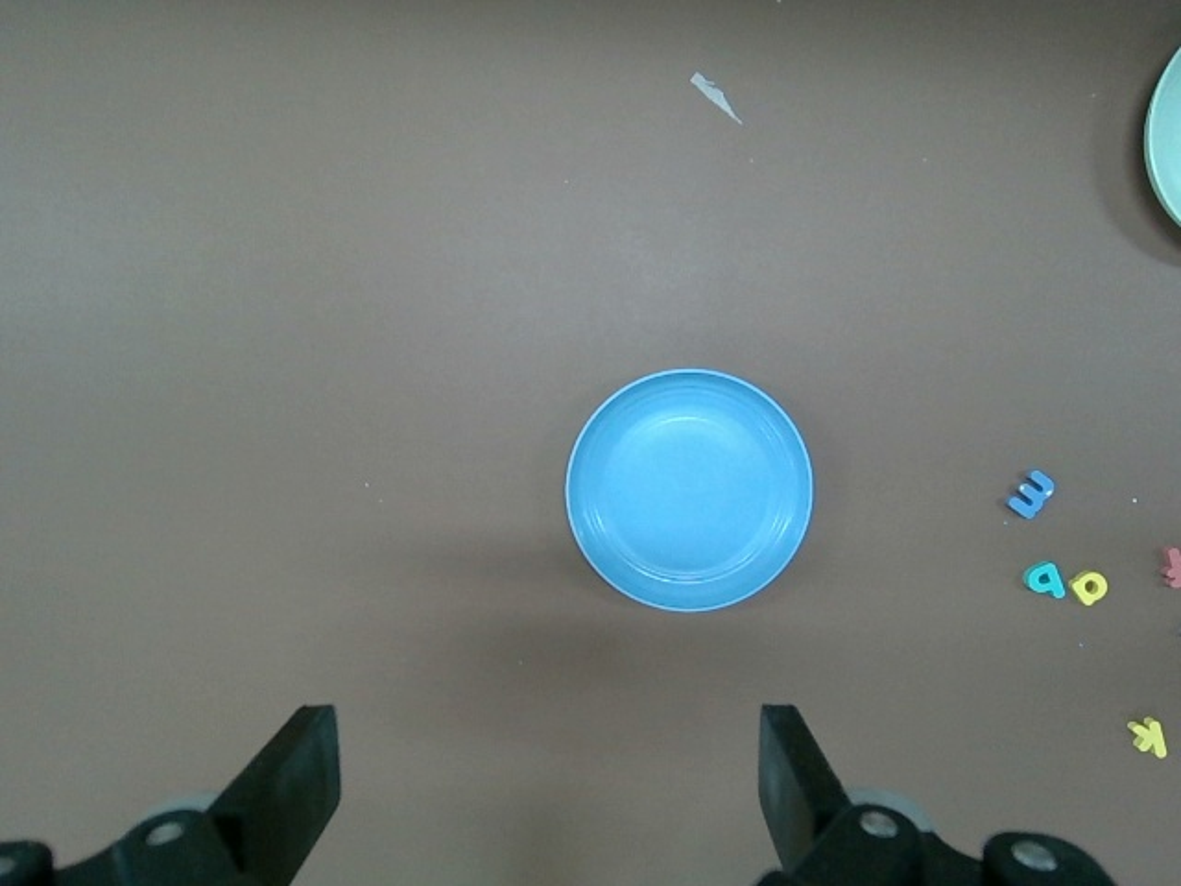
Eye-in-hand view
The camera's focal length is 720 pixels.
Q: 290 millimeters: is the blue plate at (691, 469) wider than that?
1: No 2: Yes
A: 1
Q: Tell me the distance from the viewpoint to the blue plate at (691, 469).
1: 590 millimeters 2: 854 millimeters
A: 1
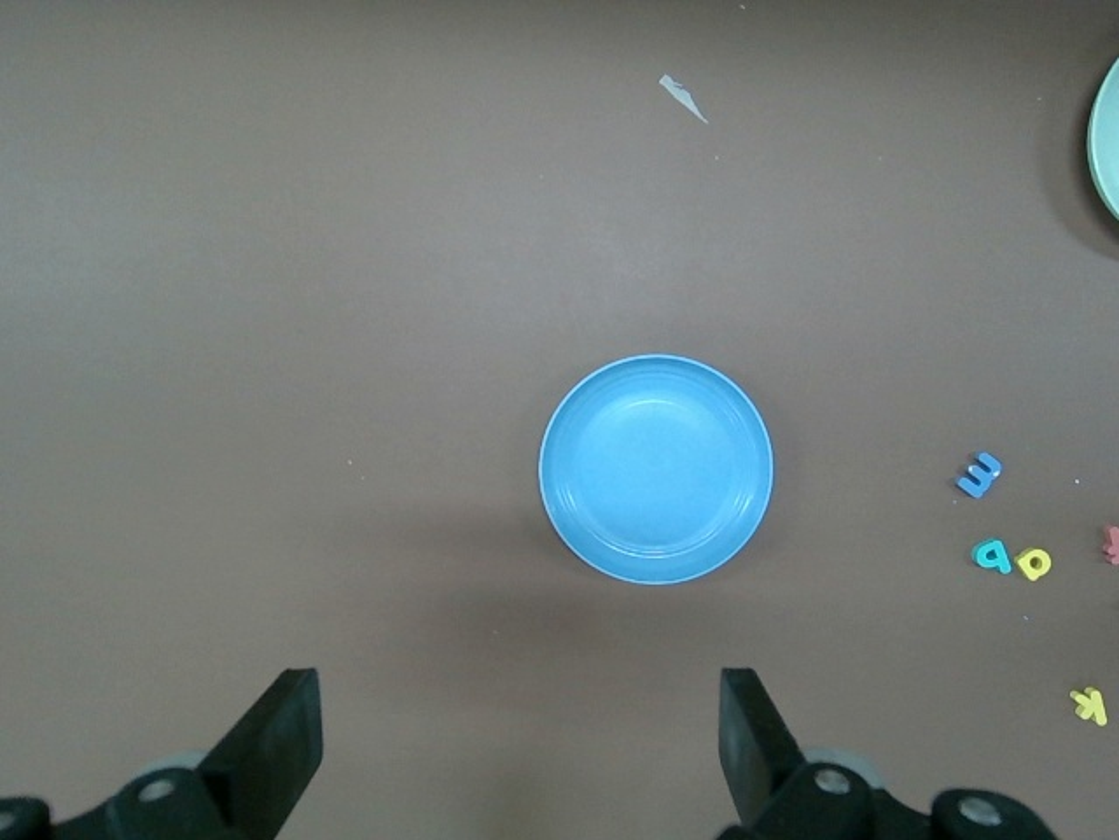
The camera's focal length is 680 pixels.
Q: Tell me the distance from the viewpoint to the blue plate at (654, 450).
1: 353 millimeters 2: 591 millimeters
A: 2
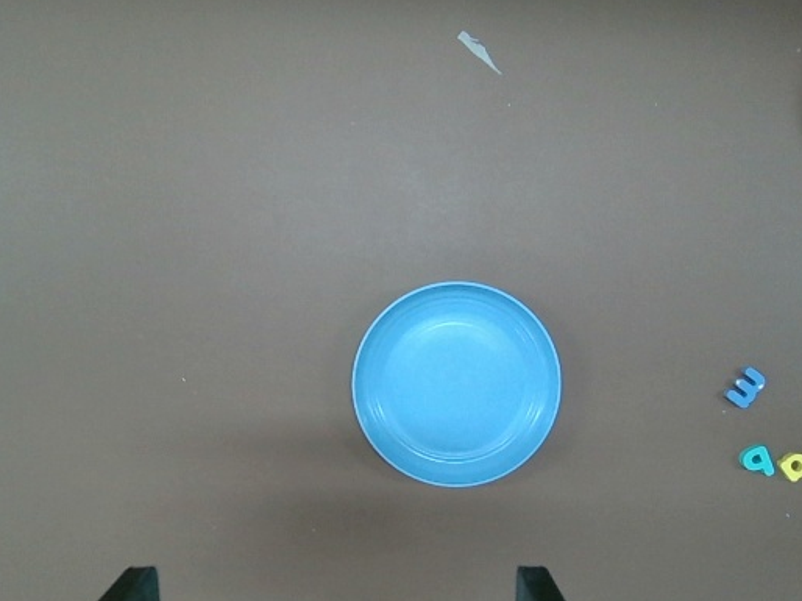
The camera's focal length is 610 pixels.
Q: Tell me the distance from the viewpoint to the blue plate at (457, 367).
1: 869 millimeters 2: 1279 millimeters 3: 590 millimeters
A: 3
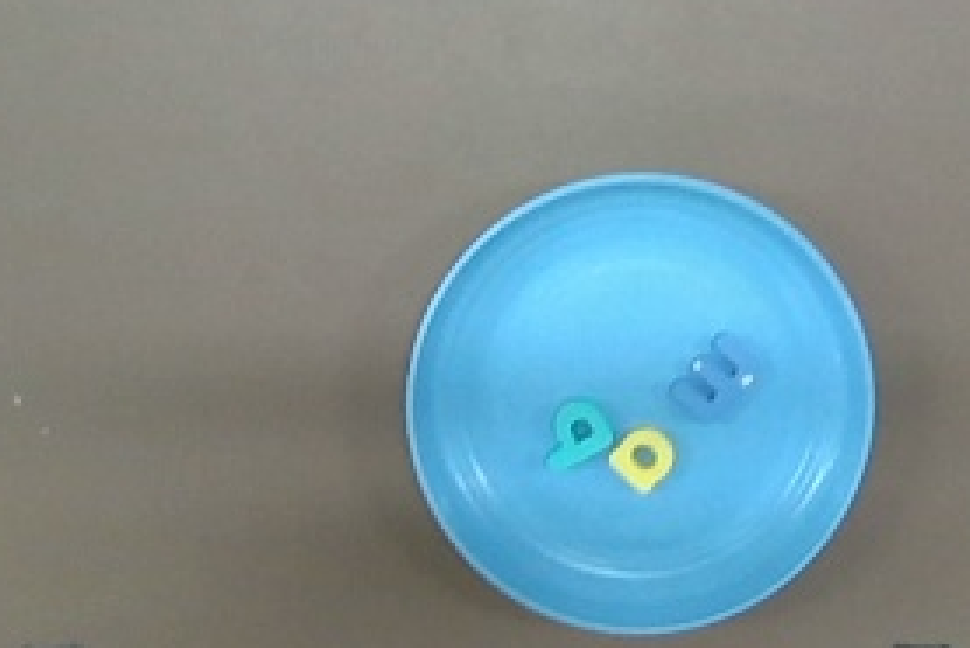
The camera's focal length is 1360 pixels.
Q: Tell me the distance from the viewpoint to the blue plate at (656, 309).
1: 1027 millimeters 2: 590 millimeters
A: 2
